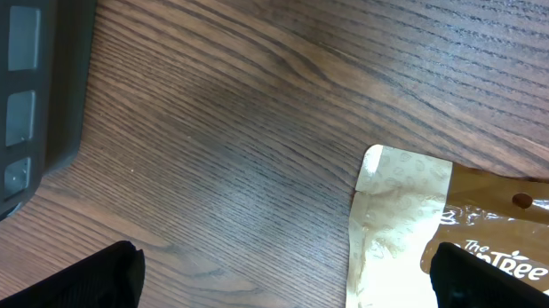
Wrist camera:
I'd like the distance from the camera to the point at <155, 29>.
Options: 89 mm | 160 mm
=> 160 mm
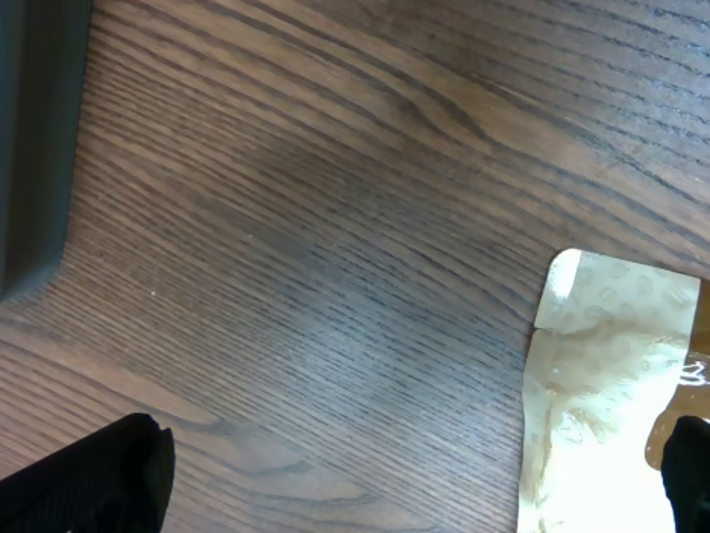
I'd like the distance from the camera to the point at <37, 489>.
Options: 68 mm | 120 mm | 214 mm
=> 68 mm
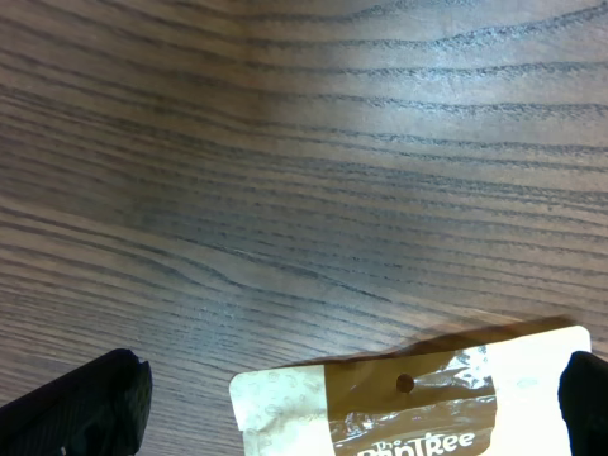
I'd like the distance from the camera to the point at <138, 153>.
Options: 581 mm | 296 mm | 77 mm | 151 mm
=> 151 mm
